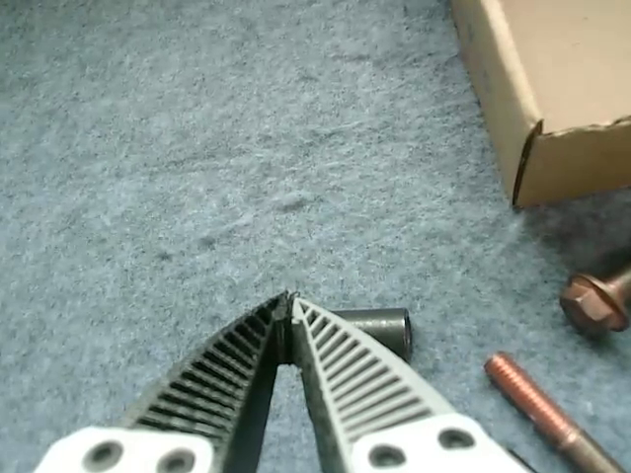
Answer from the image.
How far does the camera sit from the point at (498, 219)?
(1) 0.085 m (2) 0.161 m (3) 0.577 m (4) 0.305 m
(2)
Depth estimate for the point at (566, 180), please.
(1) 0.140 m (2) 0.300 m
(1)
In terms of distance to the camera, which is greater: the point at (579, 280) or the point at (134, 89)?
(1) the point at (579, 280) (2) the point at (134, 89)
(2)
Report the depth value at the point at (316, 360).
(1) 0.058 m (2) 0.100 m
(2)
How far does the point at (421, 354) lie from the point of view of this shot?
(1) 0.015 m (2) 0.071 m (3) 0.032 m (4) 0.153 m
(4)
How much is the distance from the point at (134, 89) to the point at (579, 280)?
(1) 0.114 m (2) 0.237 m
(2)
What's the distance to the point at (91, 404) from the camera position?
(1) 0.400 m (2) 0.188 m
(2)
